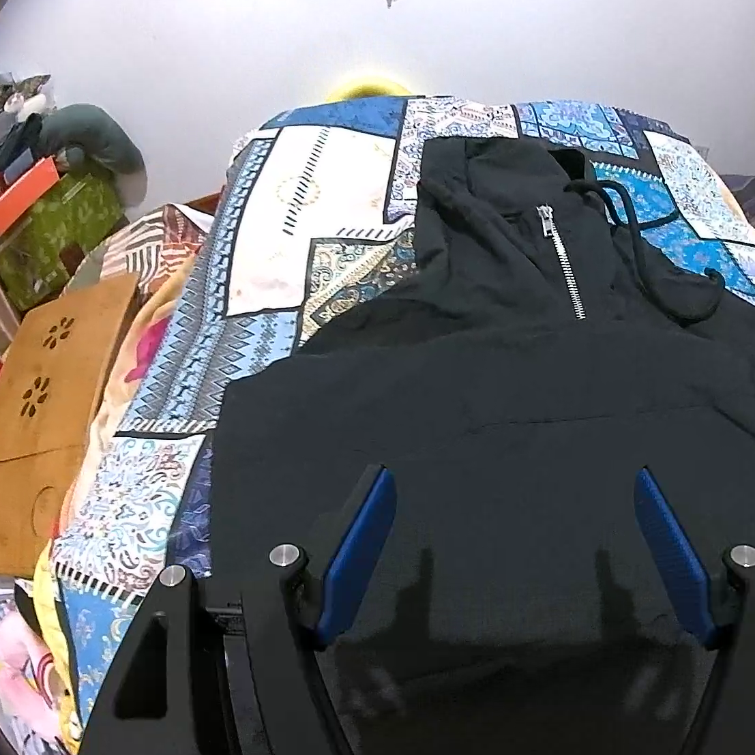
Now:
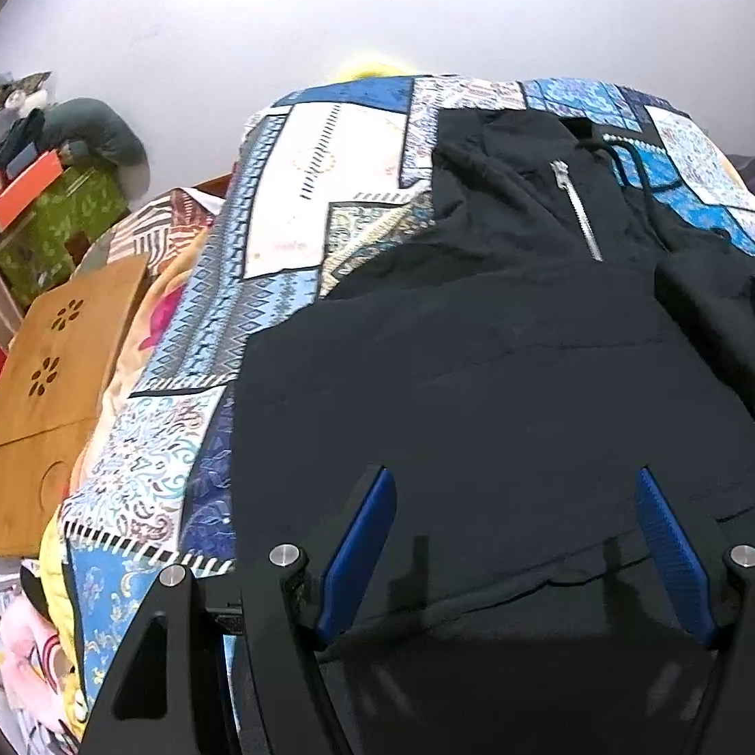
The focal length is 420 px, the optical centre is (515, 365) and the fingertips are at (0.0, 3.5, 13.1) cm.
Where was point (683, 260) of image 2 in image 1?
[670, 317]
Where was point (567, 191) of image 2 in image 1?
[552, 239]
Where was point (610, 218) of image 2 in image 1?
[596, 270]
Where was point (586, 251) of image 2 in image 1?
[569, 308]
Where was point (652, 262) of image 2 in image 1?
[638, 321]
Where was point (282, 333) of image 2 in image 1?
[258, 386]
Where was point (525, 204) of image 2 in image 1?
[507, 254]
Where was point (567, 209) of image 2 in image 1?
[551, 260]
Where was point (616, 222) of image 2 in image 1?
[603, 275]
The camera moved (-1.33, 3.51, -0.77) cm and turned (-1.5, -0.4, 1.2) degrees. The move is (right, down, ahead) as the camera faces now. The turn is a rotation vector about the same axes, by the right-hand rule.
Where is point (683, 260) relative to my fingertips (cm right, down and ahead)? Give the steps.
Same point in image 1: (670, 317)
Lens distortion: too large to triangulate
Estimated depth ≈ 25.4 cm
Right of the camera ≈ 11.0 cm
Down from the camera ≈ -6.9 cm
Offset = (right, down, depth) − fingertips = (11.0, -6.9, 25.4) − (0.0, 3.5, 13.1) = (11.0, -10.4, 12.3) cm
Between the fingers? no
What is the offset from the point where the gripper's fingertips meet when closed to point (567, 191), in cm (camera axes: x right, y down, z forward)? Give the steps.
Same point in image 1: (552, 239)
Lens distortion: too large to triangulate
Estimated depth ≈ 31.4 cm
Right of the camera ≈ 4.1 cm
Down from the camera ≈ -13.9 cm
Offset = (right, down, depth) − fingertips = (4.1, -13.9, 31.4) − (0.0, 3.5, 13.1) = (4.1, -17.4, 18.3) cm
Between the fingers? no
